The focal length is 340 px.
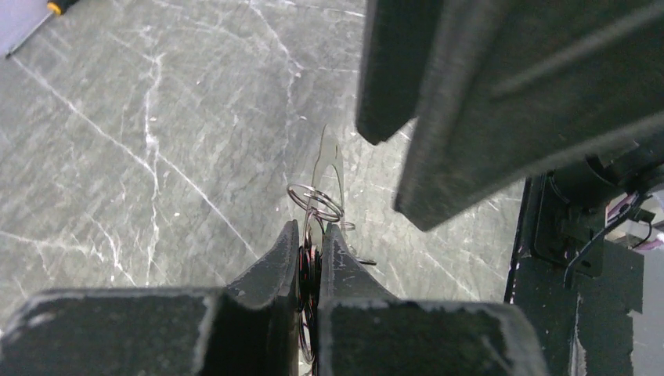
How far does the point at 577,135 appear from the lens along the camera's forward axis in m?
0.069

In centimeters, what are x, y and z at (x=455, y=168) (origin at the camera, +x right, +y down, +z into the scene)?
(2.7, -0.5, 7.4)

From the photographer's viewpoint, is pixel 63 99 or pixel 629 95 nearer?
pixel 629 95

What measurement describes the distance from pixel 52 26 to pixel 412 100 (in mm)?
614

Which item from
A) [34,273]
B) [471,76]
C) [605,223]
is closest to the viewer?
[471,76]

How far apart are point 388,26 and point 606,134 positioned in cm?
6.2

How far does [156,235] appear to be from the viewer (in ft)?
1.159

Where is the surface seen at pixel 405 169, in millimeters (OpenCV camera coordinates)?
(17, -5, 79)

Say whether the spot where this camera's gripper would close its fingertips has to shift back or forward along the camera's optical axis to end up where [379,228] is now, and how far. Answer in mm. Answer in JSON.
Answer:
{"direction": "forward", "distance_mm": 217}

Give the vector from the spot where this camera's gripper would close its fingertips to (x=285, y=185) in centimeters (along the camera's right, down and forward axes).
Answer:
(-4.6, -2.3, 23.7)

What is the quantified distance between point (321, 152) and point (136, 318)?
381 millimetres

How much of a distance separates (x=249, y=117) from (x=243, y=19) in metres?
0.191

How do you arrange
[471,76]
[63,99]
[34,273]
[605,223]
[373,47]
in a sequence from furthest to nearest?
[63,99]
[605,223]
[34,273]
[373,47]
[471,76]

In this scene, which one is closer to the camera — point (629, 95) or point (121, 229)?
point (629, 95)

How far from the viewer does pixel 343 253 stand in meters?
0.106

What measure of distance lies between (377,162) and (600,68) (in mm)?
343

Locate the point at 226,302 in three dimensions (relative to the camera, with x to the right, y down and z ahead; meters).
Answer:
(-0.011, 0.012, 0.035)

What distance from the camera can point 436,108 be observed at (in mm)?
67

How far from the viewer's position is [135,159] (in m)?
0.394

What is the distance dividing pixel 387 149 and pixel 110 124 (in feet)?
1.131

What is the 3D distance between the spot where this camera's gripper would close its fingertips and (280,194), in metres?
0.237

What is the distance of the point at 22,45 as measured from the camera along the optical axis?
47.1cm

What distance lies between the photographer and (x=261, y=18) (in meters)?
0.517

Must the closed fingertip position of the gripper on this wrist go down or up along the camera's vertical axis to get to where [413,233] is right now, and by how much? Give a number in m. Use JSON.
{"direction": "down", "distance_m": 0.029}

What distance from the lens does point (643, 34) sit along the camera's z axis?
0.187 ft

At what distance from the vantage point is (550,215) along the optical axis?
14.50 inches

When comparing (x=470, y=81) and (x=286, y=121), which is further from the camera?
(x=286, y=121)
